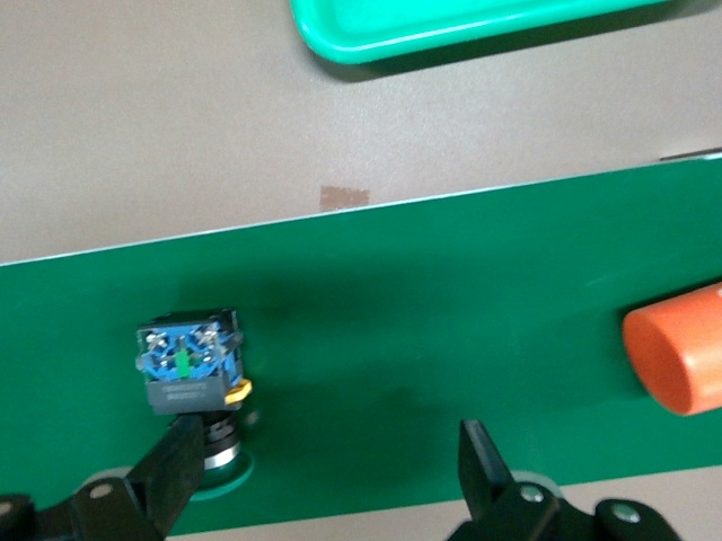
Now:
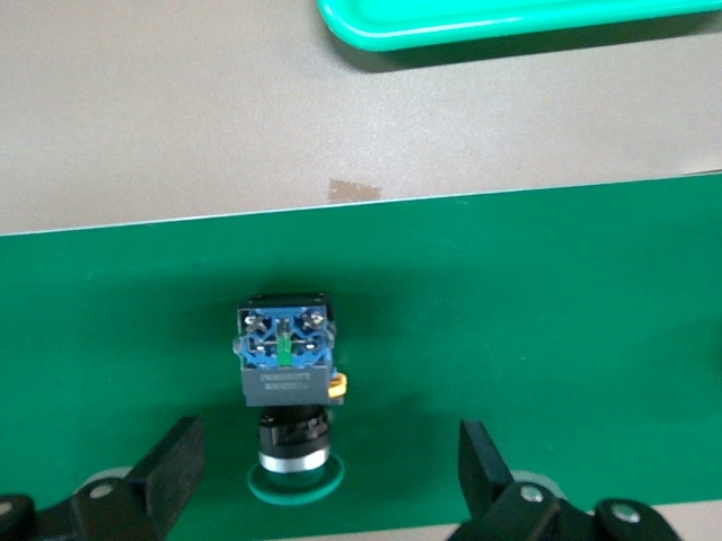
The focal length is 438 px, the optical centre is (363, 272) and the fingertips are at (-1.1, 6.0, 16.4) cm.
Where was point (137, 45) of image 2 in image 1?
[133, 74]
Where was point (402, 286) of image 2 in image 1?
[388, 287]
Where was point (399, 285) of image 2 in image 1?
[386, 286]
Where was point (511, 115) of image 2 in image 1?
[489, 112]
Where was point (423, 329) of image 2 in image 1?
[414, 326]
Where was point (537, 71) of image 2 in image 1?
[512, 68]
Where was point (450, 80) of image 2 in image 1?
[428, 83]
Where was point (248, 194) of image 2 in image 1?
[245, 205]
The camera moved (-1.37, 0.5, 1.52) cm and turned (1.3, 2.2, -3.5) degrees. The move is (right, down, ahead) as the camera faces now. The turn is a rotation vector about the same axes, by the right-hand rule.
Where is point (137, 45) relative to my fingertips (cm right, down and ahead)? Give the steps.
Same point in image 1: (133, 74)
Lens distortion: small
With the camera's turn undone = (133, 74) rotated by (-1.3, -2.2, 3.5) degrees = (126, 68)
Disparity in y = 68 - 45 = 23 px
Pixels from centre = 68 - 272 = -204 px
Depth = (focal length * move down - pixels from centre * move ahead) / disparity = (438 * 0.5 - (-204) * 1.52) / 23 = (219 - (-310.08)) / 23 = 529.08 / 23 = 23.0 cm
Right of the camera ~ -12.1 cm
Down from the camera ~ -12.1 cm
Offset = (right, down, depth) - fingertips = (-12.1, -12.1, 23.0) - (-1.1, 6.0, 16.4) = (-11.0, -18.1, 6.6) cm
Between the fingers? no
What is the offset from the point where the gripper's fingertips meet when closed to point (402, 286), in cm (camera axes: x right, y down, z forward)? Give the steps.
Same point in image 1: (388, 287)
Lens distortion: small
With the camera's turn undone = (388, 287) rotated by (-1.3, -2.2, 3.5) degrees = (370, 298)
Disparity in x = 370 - 402 = -32 px
Pixels from centre = 370 - 363 = 7 px
Depth = (focal length * move right - pixels from centre * move ahead) / disparity = (438 * (-1.37) - 7 * 1.52) / (-32) = (-600.06 - 10.64) / (-32) = -610.7 / (-32) = 19.1 cm
Right of the camera = (x - centre x) * depth / focal length = (402 - 363) * 19.1 / 438 = 1.7 cm
Down from the camera = (y - centre y) * depth / focal length = (286 - 272) * 19.1 / 438 = 0.6 cm
Offset = (right, down, depth) - fingertips = (1.7, 0.6, 19.1) - (-1.1, 6.0, 16.4) = (2.8, -5.4, 2.7) cm
Between the fingers? no
